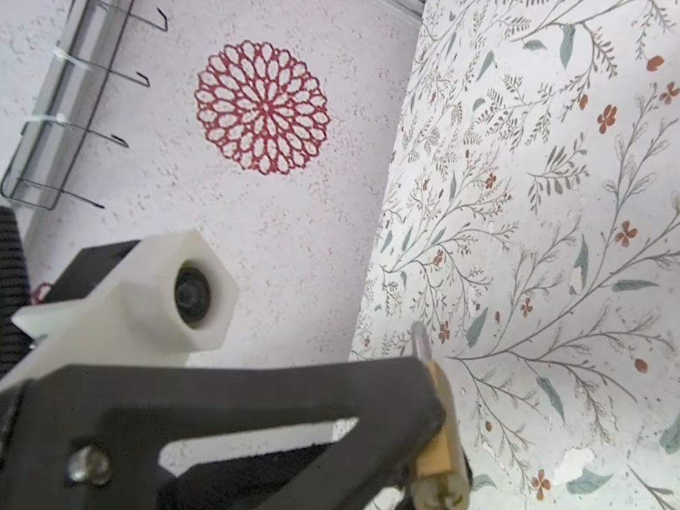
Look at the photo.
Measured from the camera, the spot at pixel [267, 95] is 71.7 cm away.
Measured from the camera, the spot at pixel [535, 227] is 32.3 cm away.
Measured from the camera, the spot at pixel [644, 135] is 24.7 cm away.
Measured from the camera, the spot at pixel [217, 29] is 70.7 cm away.
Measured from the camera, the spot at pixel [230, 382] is 11.1 cm away.
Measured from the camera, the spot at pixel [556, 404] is 26.2 cm away.
